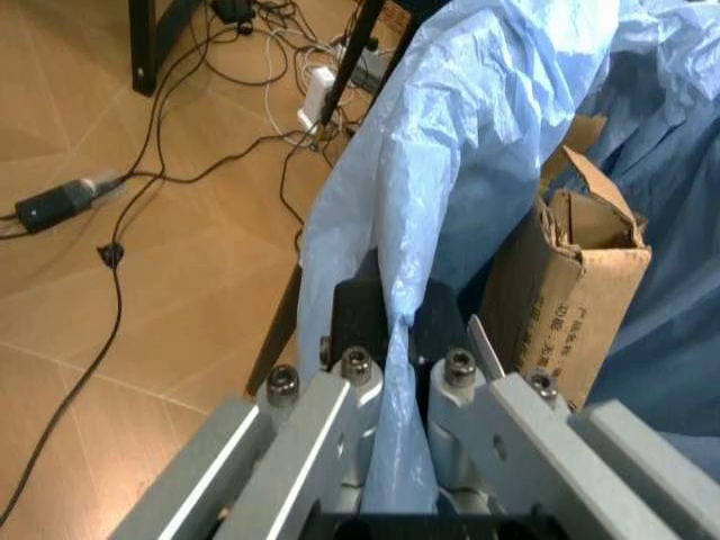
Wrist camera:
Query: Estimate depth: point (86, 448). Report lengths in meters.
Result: It's about 0.664m away.
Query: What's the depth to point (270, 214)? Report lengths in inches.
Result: Its depth is about 42.3in.
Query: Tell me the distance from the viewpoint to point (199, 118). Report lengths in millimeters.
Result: Looks like 1132mm.
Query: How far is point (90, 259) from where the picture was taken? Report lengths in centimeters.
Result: It's 81.5cm away.
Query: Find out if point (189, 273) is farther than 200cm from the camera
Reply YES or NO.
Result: NO
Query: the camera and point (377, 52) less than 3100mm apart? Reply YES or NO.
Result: YES
